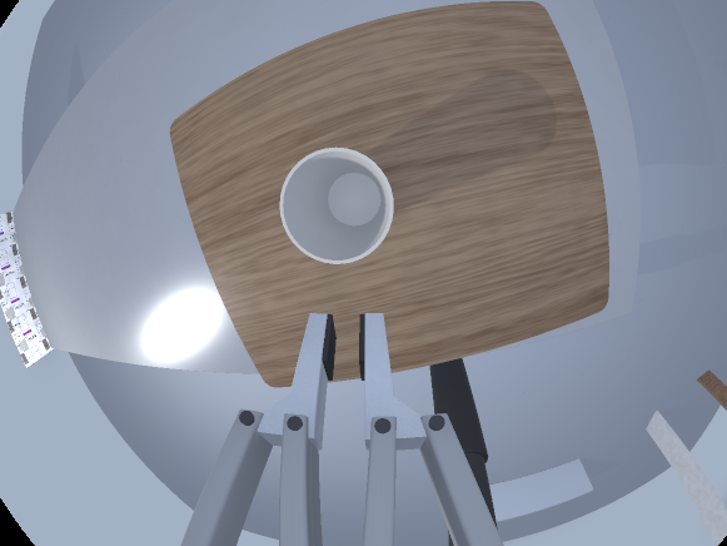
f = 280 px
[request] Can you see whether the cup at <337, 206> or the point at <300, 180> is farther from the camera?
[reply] the cup at <337, 206>
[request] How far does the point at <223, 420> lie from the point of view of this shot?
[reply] about 165.8 cm
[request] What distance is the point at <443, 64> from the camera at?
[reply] about 22.8 cm
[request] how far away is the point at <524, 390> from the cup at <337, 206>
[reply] about 148.0 cm
